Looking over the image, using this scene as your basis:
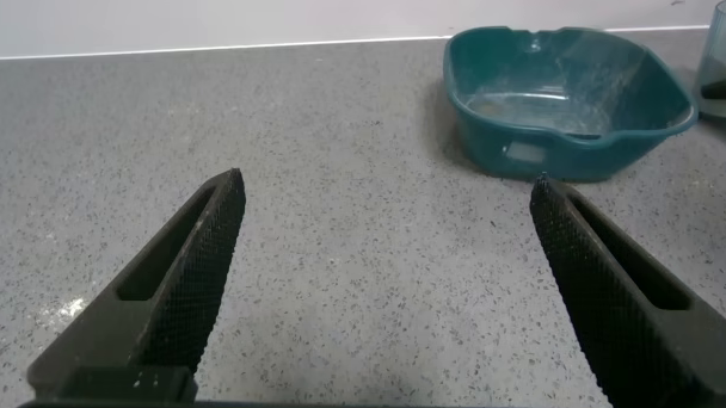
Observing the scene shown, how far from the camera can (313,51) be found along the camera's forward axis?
0.587 m

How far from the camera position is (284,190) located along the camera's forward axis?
38.1 centimetres

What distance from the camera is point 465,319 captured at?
283 mm

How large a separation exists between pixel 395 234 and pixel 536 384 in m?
0.151

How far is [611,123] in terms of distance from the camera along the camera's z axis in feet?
1.332

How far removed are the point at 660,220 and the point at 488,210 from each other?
0.482 feet

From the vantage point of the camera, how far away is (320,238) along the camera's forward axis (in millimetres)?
339

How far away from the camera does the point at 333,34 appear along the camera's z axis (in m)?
0.585

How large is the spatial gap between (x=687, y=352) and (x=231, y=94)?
1.724ft

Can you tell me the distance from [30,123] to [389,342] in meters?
0.526

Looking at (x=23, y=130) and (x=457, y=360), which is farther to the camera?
(x=23, y=130)

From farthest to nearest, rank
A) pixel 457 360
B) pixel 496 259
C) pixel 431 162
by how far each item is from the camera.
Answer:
pixel 431 162 → pixel 496 259 → pixel 457 360

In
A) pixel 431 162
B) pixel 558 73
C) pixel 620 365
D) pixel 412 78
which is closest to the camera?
pixel 620 365

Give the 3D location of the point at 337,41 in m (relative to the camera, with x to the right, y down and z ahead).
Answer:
(-0.040, -0.253, 0.595)

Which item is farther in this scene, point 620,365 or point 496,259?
point 496,259

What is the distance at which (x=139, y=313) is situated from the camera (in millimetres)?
71

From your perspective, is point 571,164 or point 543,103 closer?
point 571,164

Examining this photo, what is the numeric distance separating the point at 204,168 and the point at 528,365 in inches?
13.63

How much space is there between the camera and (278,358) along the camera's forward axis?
266mm

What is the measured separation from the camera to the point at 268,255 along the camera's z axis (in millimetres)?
327

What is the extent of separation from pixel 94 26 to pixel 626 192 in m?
0.717

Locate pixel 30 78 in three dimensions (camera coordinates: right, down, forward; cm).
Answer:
(-50.0, -18.9, 55.9)

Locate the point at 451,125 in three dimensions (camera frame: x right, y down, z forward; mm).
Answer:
(102, -90, 445)
